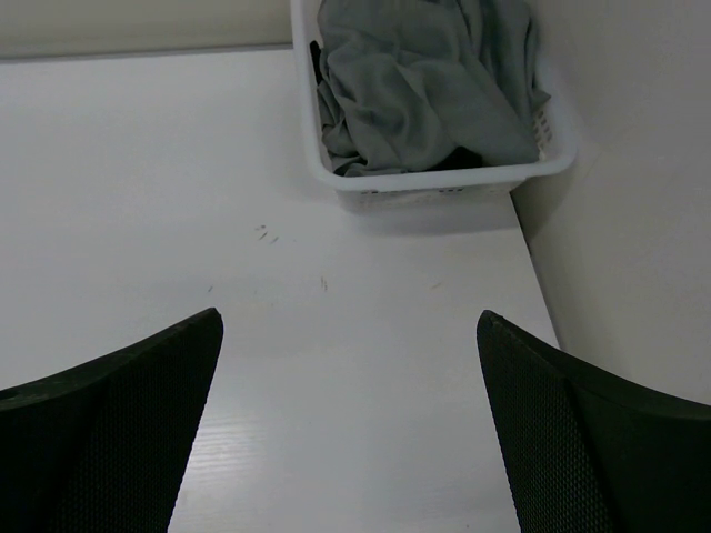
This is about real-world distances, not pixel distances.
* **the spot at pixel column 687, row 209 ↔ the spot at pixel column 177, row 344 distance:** 350 millimetres
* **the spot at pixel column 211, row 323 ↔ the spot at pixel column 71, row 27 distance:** 634 millimetres
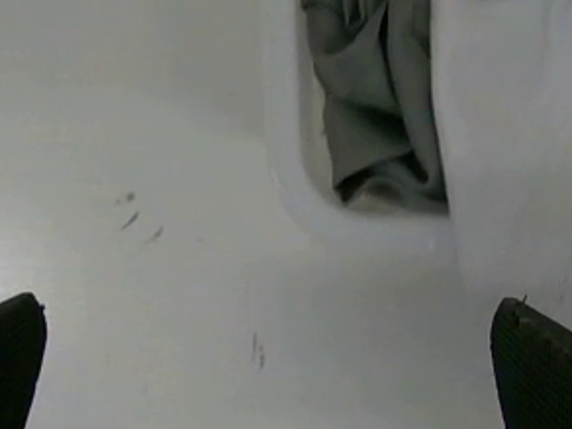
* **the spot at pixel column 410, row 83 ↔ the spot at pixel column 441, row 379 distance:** 168 millimetres
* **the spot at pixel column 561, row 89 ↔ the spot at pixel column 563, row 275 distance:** 79 millimetres
